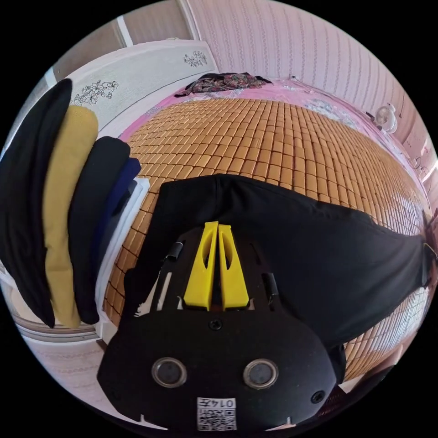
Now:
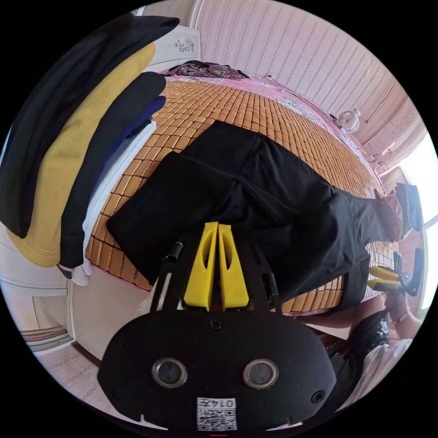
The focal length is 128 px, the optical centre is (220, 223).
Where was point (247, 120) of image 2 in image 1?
[265, 149]
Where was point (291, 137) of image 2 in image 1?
[329, 165]
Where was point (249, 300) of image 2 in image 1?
on the gripper
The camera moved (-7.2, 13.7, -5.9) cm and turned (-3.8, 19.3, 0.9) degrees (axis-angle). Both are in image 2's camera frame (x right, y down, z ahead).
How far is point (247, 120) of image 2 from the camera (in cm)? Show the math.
In image 1: (265, 149)
Lens distortion: too large to triangulate
Depth by eye ≈ 32.5 cm
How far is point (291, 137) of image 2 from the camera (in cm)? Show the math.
In image 1: (329, 165)
Lens distortion: too large to triangulate
Depth by eye ≈ 33.9 cm
